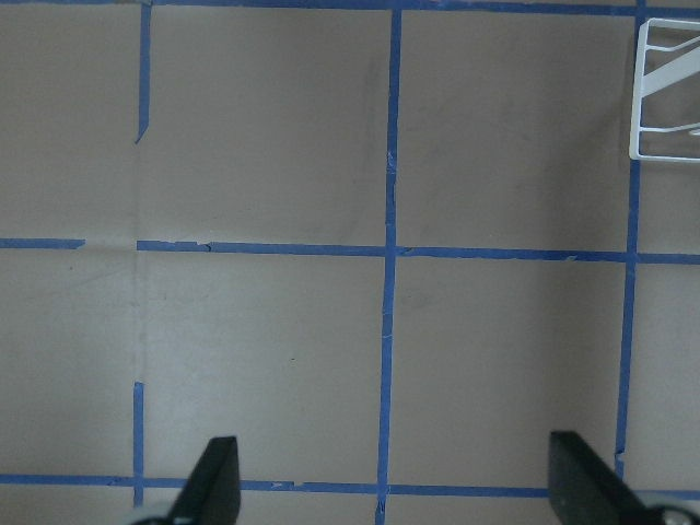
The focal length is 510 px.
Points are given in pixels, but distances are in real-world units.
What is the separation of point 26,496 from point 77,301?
0.684ft

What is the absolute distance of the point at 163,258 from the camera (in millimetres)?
503

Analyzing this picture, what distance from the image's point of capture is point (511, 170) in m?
0.497

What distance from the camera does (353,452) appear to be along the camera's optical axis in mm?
511

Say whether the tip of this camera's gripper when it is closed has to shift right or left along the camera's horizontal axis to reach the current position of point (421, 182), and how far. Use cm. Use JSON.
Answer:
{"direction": "right", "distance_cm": 5.6}

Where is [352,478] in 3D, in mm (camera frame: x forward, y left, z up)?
(513, 0, -218)

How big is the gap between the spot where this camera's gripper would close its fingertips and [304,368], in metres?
0.356

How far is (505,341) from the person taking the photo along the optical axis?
50.6cm

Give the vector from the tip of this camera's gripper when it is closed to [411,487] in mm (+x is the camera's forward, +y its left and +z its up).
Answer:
(353, -48, -169)

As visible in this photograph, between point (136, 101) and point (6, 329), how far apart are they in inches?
10.35

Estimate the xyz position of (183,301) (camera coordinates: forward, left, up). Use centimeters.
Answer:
(50.5, 16.8, -3.9)

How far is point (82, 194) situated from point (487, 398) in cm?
44.9

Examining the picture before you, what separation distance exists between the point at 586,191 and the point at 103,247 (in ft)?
1.570

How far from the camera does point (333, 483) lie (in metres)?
0.513

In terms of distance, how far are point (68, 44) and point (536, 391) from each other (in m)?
0.573

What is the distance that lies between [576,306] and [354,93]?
0.303 meters

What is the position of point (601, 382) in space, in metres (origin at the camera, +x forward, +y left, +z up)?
(0.507, -0.248, -0.120)

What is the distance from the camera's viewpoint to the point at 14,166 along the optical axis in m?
0.499

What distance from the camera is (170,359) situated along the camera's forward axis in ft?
1.666

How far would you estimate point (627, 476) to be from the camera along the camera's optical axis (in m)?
0.512

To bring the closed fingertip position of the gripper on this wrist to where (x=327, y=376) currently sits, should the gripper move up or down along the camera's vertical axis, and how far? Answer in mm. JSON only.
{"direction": "down", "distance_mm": 57}

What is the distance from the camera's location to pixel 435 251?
0.501 meters
